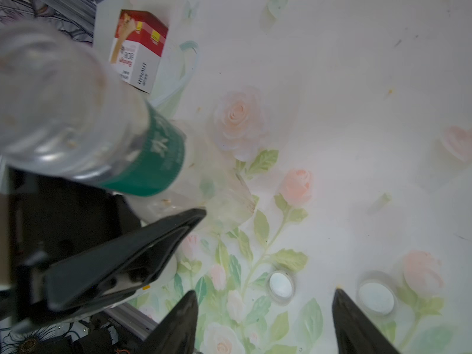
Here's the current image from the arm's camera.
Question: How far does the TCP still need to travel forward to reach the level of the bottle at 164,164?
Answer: 2.5 cm

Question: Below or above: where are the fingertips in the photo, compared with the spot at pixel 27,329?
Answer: above

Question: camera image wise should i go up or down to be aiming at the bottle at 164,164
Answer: up

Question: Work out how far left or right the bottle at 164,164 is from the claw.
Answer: 4.8 cm to the left

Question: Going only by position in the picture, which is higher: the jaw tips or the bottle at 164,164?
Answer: the bottle at 164,164

